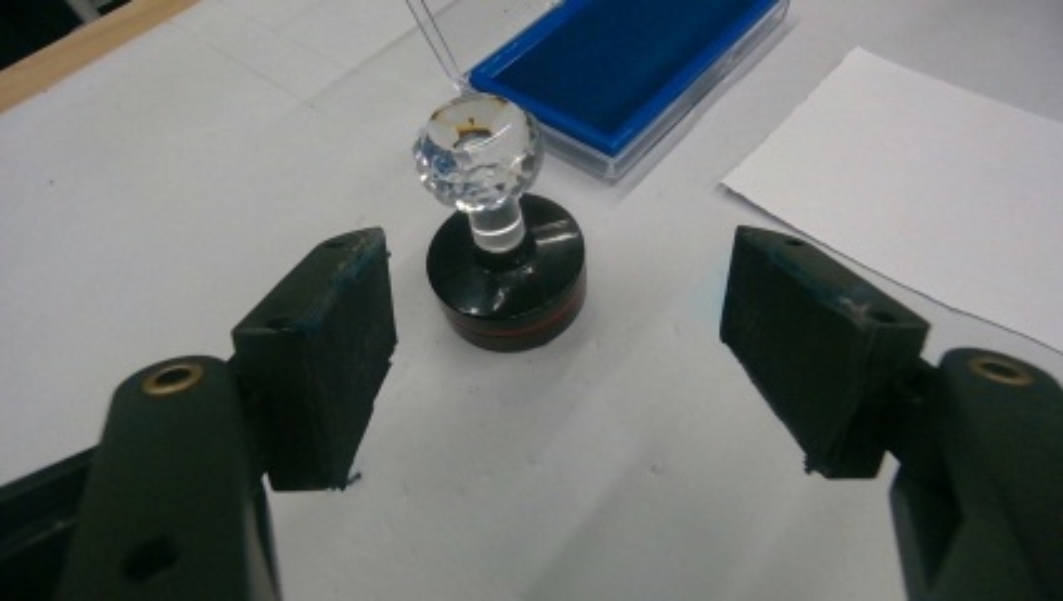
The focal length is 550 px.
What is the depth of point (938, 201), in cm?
19.6
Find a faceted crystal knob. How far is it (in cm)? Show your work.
Position in the image: (477, 148)
Edges: (448, 204), (536, 126)
Apparent size = √((536 − 448)² + (204 − 126)²) = 118 px
Actual size ≈ 3.1 cm
Depth = focal length × actual size / apparent size = 550 × 3.1 / 118 = 14.4 cm
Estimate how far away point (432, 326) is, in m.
0.192
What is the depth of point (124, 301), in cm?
21.5
